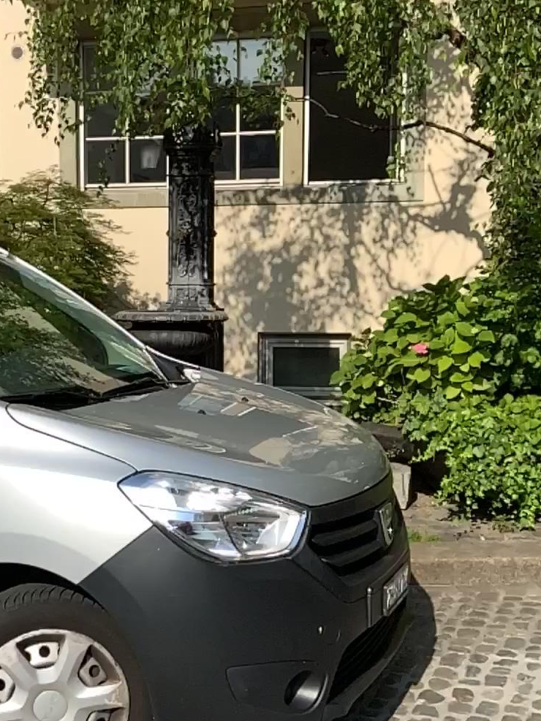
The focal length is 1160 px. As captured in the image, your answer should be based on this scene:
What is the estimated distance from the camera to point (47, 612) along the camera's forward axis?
3045mm

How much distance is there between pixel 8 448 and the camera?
3130 mm

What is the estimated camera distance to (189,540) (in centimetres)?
291

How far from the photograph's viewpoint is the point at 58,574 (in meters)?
3.02

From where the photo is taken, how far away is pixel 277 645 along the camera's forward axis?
3.00m

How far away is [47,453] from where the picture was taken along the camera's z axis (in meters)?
3.09

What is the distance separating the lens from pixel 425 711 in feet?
12.2
